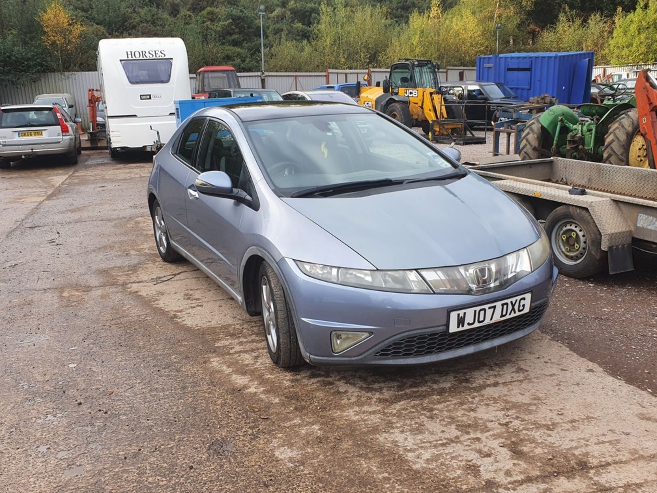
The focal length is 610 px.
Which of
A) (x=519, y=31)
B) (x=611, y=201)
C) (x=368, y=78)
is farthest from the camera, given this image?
(x=519, y=31)

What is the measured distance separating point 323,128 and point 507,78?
2236 cm

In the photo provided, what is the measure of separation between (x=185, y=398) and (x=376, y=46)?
37.5m

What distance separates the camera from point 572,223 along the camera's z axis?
18.1 feet

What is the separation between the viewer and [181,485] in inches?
110

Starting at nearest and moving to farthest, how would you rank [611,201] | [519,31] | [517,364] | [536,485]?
[536,485], [517,364], [611,201], [519,31]

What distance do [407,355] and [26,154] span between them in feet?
44.5

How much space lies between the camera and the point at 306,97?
16.7 m

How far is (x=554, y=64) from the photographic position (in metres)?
22.5

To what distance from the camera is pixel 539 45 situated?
150ft

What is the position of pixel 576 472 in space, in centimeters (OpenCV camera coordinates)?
(112, 102, 281)

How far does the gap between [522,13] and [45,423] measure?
52.6 meters

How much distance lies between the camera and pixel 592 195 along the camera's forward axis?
5450mm

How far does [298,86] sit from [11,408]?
1239 inches

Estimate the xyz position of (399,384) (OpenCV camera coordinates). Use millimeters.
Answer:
(420, 818, 3665)

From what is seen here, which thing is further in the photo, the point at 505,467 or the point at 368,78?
the point at 368,78

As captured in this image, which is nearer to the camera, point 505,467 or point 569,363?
point 505,467

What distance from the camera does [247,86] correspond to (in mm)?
31786

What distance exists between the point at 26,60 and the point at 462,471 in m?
31.8

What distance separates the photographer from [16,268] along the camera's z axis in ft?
21.1

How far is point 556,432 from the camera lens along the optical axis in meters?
3.12

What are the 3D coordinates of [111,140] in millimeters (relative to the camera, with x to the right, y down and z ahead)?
(-5491, -2673, 15442)

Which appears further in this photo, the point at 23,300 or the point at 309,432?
the point at 23,300
